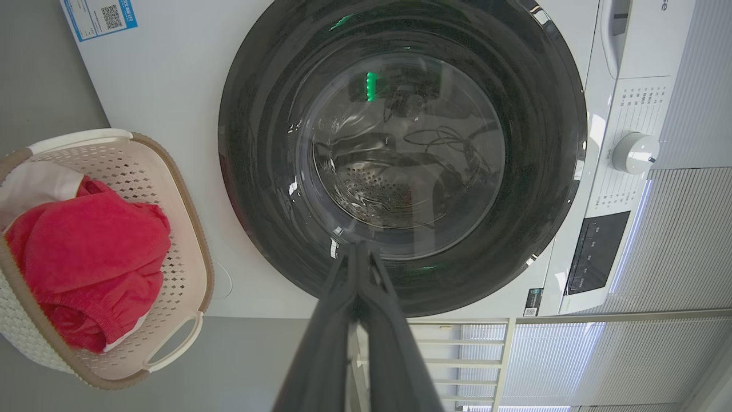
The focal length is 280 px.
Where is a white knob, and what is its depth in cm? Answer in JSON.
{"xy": [634, 151], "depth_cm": 31.6}
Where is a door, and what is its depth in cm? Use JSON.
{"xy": [400, 154], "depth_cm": 39.7}
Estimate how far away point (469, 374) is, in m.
1.620
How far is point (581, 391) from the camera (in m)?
1.566
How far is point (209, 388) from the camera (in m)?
0.582
